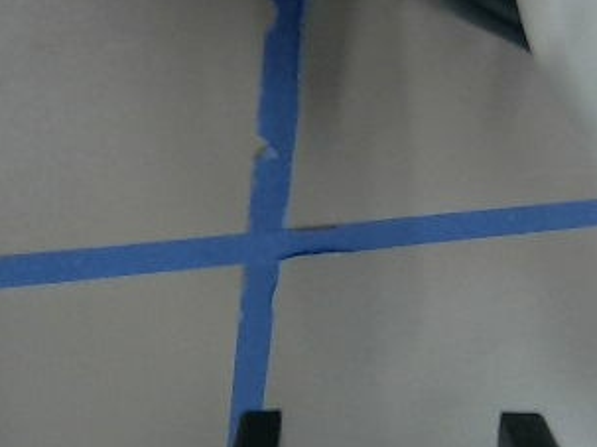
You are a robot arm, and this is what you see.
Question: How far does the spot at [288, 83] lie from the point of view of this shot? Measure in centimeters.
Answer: 20.7 centimeters

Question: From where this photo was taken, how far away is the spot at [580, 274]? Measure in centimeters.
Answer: 27.7 centimeters

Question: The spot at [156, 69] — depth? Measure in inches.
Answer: 7.7 inches

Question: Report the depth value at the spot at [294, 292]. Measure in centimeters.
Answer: 24.7 centimeters

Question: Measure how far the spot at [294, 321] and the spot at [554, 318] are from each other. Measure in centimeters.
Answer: 8.8 centimeters

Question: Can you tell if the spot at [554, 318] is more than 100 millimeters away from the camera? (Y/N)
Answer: Y

